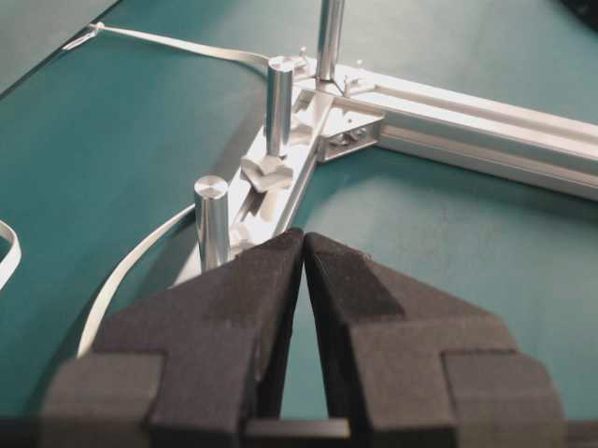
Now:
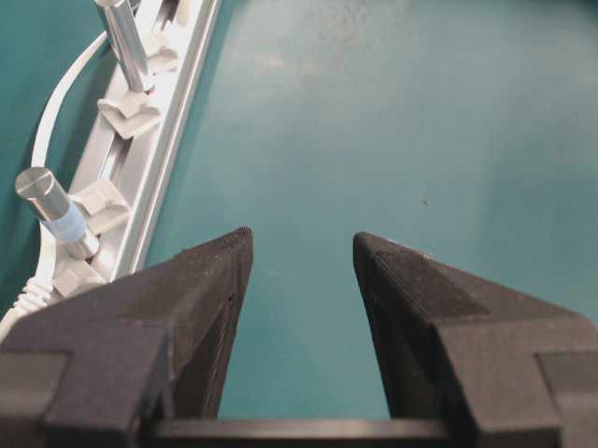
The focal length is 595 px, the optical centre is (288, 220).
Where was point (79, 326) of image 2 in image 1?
on the gripper
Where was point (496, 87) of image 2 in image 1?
[583, 328]
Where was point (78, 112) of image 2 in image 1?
[137, 290]
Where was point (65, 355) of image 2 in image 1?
on the gripper
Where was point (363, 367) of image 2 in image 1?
out of view
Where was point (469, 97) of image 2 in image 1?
[555, 335]
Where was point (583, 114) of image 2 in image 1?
out of view
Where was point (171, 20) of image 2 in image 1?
[254, 212]
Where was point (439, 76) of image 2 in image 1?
[522, 307]
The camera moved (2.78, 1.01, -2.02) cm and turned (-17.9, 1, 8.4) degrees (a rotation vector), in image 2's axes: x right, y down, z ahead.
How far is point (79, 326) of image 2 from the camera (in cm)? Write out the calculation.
In image 1: it moves with the camera, so can't triangulate
Depth by eye ~ 7.7 cm
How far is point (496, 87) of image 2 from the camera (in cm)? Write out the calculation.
In image 1: (583, 328)
Lens distortion: small
With the camera's turn undone = (583, 328) rotated by (17.9, -1, -8.4) degrees = (570, 98)
Parallax in x = 570 - 496 = 74 px
Pixels from centre = 570 - 288 = 282 px
Depth = (focal length * move right - pixels from centre * move ahead) / parallax = (595 * 2.78 - 282 * (-2.02)) / 74 = (1654.1 - (-569.64)) / 74 = 2223.74 / 74 = 30.1 cm
